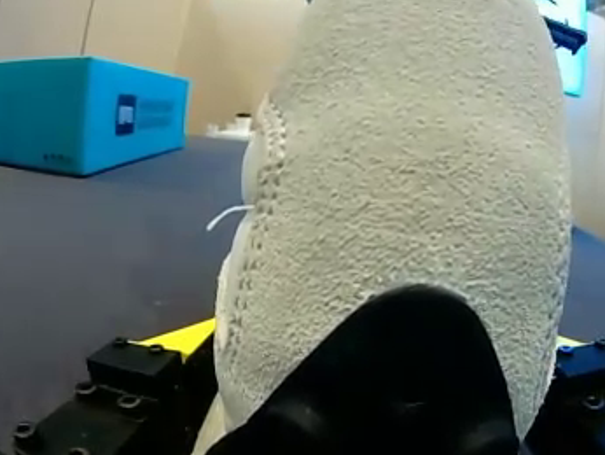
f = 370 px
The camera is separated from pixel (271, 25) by 215 centimetres.
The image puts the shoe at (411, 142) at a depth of 6 centimetres.
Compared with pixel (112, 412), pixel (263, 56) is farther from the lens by 216 centimetres.
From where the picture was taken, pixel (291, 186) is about 6 centimetres away.
